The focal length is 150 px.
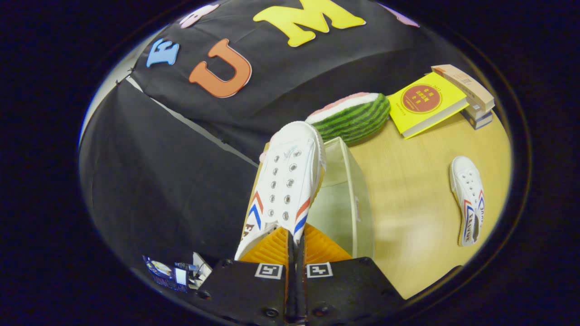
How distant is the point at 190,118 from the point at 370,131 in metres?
0.927

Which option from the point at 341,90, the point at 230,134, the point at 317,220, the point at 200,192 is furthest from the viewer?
the point at 230,134

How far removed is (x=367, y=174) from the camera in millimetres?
344

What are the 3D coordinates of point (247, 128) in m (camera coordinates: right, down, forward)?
(-0.257, -0.225, 0.747)

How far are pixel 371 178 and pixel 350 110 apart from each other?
20.4 cm

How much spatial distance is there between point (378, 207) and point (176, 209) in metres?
0.803

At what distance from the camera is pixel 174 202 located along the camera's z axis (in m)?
0.501

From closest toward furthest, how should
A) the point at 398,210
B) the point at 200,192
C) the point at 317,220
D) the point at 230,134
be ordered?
1. the point at 398,210
2. the point at 317,220
3. the point at 200,192
4. the point at 230,134

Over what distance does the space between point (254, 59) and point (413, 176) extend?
681mm

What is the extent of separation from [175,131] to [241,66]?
52.4 centimetres

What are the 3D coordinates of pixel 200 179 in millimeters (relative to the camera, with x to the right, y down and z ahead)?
(-498, 88, 658)

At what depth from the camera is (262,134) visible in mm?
776

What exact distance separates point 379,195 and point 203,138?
890 mm

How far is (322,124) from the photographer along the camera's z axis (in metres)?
0.374

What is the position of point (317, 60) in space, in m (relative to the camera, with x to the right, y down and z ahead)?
(0.085, -0.438, 0.395)

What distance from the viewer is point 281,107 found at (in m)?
0.608

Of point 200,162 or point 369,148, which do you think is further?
point 200,162

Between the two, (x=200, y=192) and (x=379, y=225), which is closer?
(x=379, y=225)

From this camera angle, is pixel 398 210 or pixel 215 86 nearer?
pixel 398 210

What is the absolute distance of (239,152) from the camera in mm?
954

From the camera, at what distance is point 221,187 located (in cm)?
74.6

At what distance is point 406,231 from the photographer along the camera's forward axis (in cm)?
20.3

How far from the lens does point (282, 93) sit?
1.788 feet
